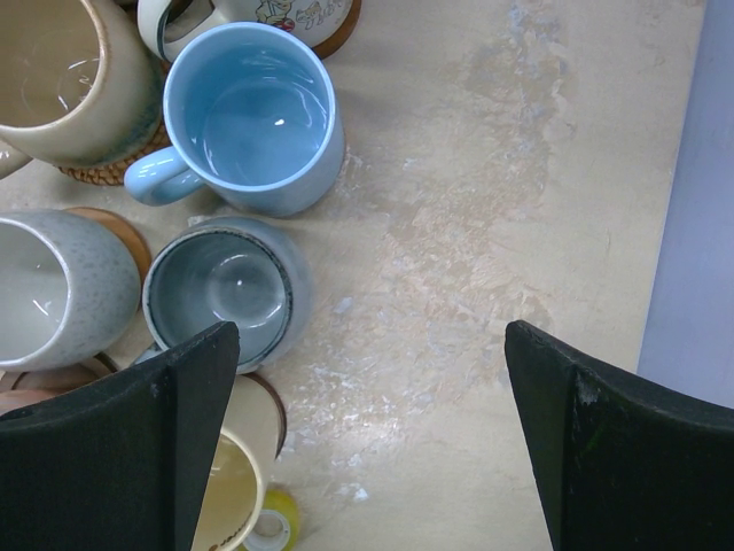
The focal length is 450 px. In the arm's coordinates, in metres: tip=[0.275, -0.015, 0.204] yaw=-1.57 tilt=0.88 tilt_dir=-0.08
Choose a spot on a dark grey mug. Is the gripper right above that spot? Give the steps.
Dark grey mug: at (224, 288)
Going straight down, the gripper lands at: (349, 297)
Gap right in the picture: about -0.090 m
Gap up in the picture: about 0.008 m
Picture right, in the arm's axes = (cos(yaw), sin(yaw)) = (cos(-1.57), sin(-1.57)) = (0.001, -1.000)
Picture up, in the arm's axes = (-sin(yaw), cos(yaw)) = (1.000, 0.001)
Move = gap right * picture right + gap up * picture up = -0.090 * (0.001, -1.000) + 0.008 * (1.000, 0.001) = (0.008, 0.090) m
New position = tip + move = (0.275, -0.015) + (0.008, 0.090) = (0.283, 0.075) m
Length of the move = sqrt(0.008^2 + 0.090^2) = 0.090 m
Lined up (within 0.02 m)? 0.090 >= 0.02, so no
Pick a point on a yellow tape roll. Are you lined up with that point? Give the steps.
Yellow tape roll: at (276, 529)
Going straight down, the gripper lands at: (349, 297)
Gap right in the picture: about -0.057 m
Gap up in the picture: about -0.174 m
Picture right, in the arm's axes = (cos(yaw), sin(yaw)) = (cos(-1.57), sin(-1.57)) = (0.001, -1.000)
Picture up, in the arm's axes = (-sin(yaw), cos(yaw)) = (1.000, 0.001)
Move = gap right * picture right + gap up * picture up = -0.057 * (0.001, -1.000) + (-0.174) * (1.000, 0.001) = (-0.174, 0.057) m
New position = tip + move = (0.275, -0.015) + (-0.174, 0.057) = (0.101, 0.042) m
Length of the move = sqrt((-0.174)^2 + 0.057^2) = 0.183 m
Lined up (within 0.02 m)? 0.183 >= 0.02, so no
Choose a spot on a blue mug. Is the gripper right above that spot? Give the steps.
Blue mug: at (250, 115)
Going straight down, the gripper lands at: (349, 297)
Gap right in the picture: about -0.069 m
Gap up in the picture: about 0.130 m
Picture right, in the arm's axes = (cos(yaw), sin(yaw)) = (cos(-1.57), sin(-1.57)) = (0.001, -1.000)
Picture up, in the arm's axes = (-sin(yaw), cos(yaw)) = (1.000, 0.001)
Move = gap right * picture right + gap up * picture up = -0.069 * (0.001, -1.000) + 0.130 * (1.000, 0.001) = (0.130, 0.069) m
New position = tip + move = (0.275, -0.015) + (0.130, 0.069) = (0.405, 0.054) m
Length of the move = sqrt(0.130^2 + 0.069^2) = 0.147 m
Lined up (within 0.02 m)? 0.147 >= 0.02, so no
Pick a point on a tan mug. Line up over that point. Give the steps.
Tan mug: at (52, 75)
Going straight down, the gripper lands at: (349, 297)
Gap right in the picture: about -0.188 m
Gap up in the picture: about 0.145 m
Picture right, in the arm's axes = (cos(yaw), sin(yaw)) = (cos(-1.57), sin(-1.57)) = (0.001, -1.000)
Picture up, in the arm's axes = (-sin(yaw), cos(yaw)) = (1.000, 0.001)
Move = gap right * picture right + gap up * picture up = -0.188 * (0.001, -1.000) + 0.145 * (1.000, 0.001) = (0.145, 0.188) m
New position = tip + move = (0.275, -0.015) + (0.145, 0.188) = (0.420, 0.173) m
Length of the move = sqrt(0.145^2 + 0.188^2) = 0.237 m
Already lined up (within 0.02 m)? 0.237 >= 0.02, so no
